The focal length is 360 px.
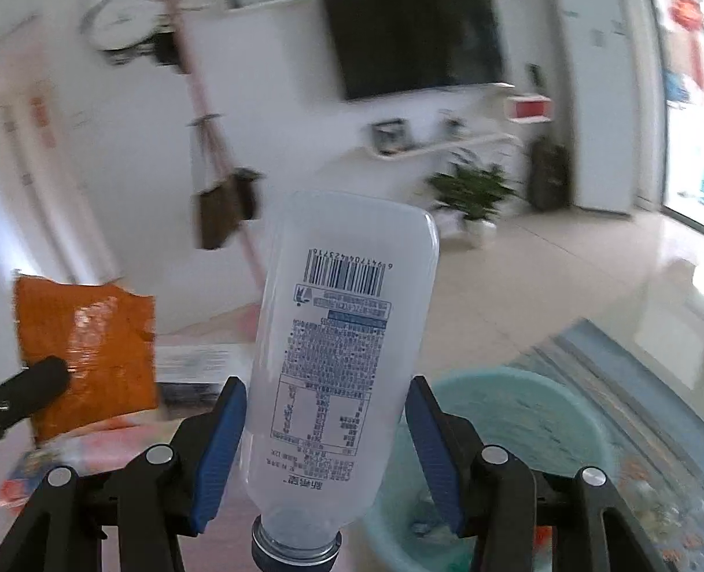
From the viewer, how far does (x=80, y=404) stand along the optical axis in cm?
12.5

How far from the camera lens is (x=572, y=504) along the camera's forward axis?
5.8 centimetres

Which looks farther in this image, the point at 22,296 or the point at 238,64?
the point at 238,64

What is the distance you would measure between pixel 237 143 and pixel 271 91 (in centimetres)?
29.7

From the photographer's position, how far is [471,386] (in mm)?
402

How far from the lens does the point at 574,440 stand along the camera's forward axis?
12.46 inches

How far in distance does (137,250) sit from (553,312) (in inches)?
78.70

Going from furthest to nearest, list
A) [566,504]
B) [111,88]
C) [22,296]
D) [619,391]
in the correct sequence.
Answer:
[111,88]
[619,391]
[22,296]
[566,504]

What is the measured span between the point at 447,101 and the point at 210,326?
1.805m

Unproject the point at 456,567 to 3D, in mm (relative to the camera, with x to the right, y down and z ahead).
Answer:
(141, 354, 334)

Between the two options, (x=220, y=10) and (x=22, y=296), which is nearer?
(x=22, y=296)

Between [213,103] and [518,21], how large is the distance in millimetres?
1938

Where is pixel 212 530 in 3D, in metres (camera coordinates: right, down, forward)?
(-0.102, 0.183, 0.206)

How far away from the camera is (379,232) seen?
0.339ft

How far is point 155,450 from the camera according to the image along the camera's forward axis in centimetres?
7.0

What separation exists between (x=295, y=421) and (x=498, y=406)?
382 millimetres

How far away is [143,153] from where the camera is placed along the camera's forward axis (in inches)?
54.18

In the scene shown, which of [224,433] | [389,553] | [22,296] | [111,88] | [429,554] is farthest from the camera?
[111,88]

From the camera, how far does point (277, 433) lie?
0.101 m

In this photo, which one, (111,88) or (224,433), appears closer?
(224,433)

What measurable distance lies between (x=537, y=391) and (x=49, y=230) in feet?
11.631

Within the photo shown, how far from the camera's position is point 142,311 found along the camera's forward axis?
6.90 inches

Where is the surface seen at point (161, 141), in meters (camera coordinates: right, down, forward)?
(-0.871, -0.681, 1.386)
